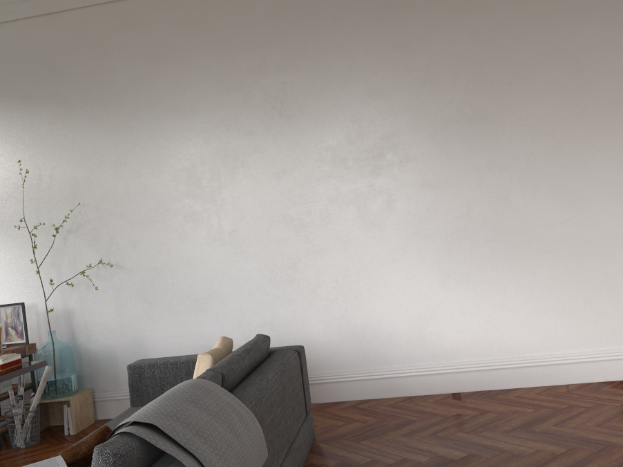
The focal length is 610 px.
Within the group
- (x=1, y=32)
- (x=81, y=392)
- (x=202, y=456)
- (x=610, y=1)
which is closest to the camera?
(x=202, y=456)

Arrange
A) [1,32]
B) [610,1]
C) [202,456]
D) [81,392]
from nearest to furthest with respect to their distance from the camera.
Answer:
1. [202,456]
2. [610,1]
3. [81,392]
4. [1,32]

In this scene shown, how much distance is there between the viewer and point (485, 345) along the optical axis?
4945 millimetres

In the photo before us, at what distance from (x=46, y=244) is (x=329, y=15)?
3.20 meters

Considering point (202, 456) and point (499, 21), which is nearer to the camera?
point (202, 456)

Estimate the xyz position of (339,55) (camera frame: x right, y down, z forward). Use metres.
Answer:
(0.23, -1.48, 5.12)

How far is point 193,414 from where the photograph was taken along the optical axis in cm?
231

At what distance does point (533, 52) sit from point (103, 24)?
3.65 m

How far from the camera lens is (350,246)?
16.8ft

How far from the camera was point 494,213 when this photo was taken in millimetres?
4935

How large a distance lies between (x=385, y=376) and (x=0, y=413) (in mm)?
3409

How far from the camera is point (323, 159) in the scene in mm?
5138

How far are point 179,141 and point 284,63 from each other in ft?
3.66

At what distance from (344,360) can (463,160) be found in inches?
75.4

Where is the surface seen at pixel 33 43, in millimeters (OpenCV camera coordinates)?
(-2506, -1715, 5517)

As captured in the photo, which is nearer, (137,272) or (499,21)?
(499,21)

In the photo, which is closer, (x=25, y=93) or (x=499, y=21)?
(x=499, y=21)

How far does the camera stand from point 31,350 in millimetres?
5282

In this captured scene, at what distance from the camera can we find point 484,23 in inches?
195

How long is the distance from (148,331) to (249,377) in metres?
2.34

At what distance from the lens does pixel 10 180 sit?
5550 mm

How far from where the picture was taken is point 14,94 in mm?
5546

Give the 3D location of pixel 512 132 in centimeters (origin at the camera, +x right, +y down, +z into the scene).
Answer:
(160, -80, 492)
